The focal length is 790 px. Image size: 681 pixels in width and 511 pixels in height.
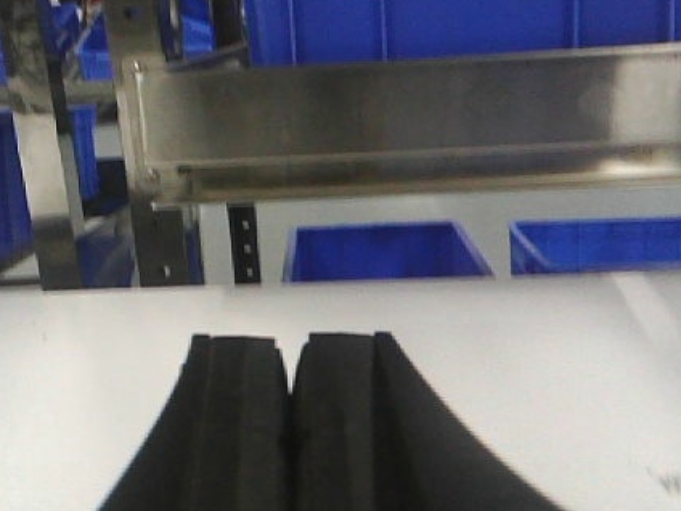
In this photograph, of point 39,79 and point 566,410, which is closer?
point 566,410

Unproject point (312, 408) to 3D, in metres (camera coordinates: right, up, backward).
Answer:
(-0.003, -0.018, -0.097)

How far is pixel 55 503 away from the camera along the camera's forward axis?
0.426m

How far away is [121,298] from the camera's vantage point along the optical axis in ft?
2.071

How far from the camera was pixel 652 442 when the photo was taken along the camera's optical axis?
0.467 metres

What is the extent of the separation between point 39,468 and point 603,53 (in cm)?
45.3

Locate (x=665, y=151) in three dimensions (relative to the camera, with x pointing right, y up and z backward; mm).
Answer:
(242, 79, -609)

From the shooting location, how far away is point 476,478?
0.269ft

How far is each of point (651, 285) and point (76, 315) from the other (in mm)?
439

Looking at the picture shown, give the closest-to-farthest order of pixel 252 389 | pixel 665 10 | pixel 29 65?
1. pixel 252 389
2. pixel 665 10
3. pixel 29 65

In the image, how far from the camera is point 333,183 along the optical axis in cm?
61.3

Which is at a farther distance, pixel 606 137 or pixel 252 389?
pixel 606 137

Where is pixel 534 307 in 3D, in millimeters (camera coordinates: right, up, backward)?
(139, -37, -593)

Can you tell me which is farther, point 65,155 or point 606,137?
point 65,155

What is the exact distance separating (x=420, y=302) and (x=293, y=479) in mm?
520

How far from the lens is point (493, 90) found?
57.1 cm

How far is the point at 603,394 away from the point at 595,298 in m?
0.115

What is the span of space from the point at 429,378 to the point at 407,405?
1.419ft

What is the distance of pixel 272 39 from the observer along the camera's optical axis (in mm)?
574

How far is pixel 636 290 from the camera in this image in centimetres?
61.7

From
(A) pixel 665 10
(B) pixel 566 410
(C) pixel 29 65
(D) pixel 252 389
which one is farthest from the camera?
(C) pixel 29 65

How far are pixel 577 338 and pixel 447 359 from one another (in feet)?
0.301

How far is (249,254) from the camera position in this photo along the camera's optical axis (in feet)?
4.214
